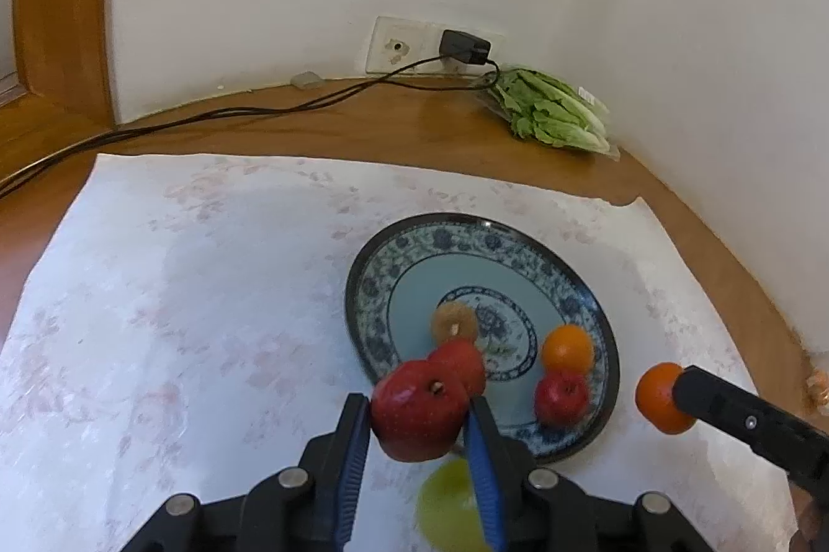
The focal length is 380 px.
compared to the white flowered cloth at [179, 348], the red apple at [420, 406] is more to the right in this shot.
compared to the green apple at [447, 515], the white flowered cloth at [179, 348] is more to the left in this shot.
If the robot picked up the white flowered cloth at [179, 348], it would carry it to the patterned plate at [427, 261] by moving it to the right in the frame.
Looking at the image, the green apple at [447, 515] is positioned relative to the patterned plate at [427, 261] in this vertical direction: down.
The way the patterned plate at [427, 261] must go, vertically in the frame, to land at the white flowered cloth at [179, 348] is down.
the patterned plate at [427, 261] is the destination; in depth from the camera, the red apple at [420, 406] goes farther
